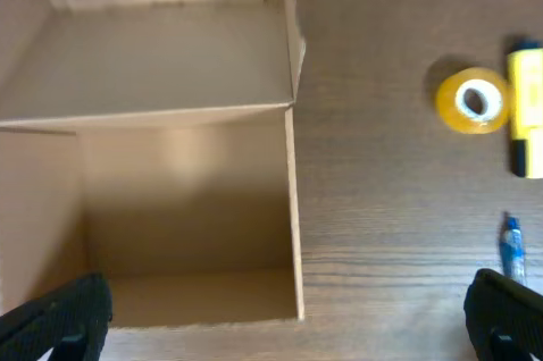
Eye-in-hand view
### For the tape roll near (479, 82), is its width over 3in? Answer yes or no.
No

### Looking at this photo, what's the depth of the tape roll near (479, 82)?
Around 30.2cm

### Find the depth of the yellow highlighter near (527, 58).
Around 30.5cm

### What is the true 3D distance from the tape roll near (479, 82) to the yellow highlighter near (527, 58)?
Around 4.7cm

